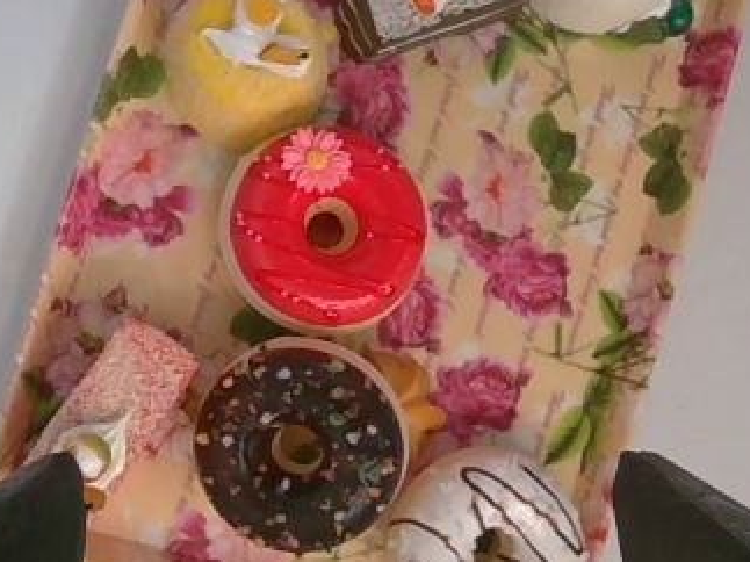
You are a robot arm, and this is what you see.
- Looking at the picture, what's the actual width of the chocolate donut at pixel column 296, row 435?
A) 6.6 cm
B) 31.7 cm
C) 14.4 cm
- A) 6.6 cm
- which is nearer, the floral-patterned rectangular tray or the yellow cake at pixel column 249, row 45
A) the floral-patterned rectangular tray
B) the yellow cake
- B) the yellow cake
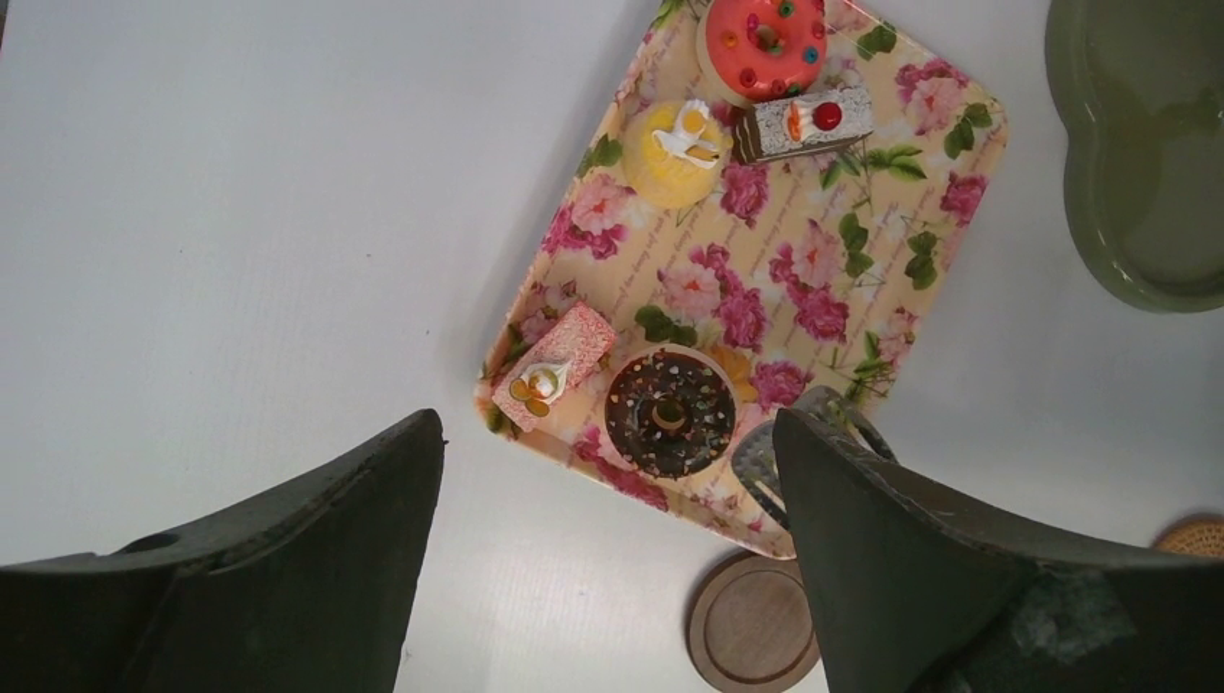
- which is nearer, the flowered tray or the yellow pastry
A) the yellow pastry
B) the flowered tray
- A) the yellow pastry
